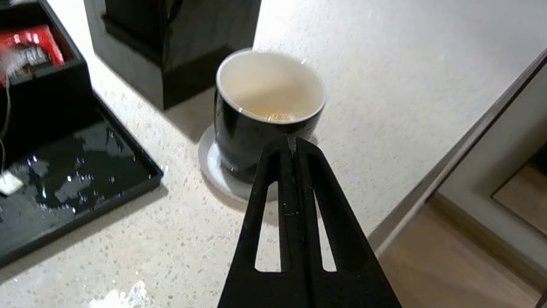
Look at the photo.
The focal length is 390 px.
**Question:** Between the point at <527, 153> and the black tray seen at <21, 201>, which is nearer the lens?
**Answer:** black tray seen at <21, 201>

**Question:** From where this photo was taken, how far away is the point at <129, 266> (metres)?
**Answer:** 0.30

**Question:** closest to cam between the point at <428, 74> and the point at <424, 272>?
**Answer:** point at <428, 74>

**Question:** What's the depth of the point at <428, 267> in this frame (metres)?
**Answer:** 1.23

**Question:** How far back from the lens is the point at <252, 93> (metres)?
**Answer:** 0.36

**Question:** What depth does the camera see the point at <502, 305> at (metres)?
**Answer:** 1.20

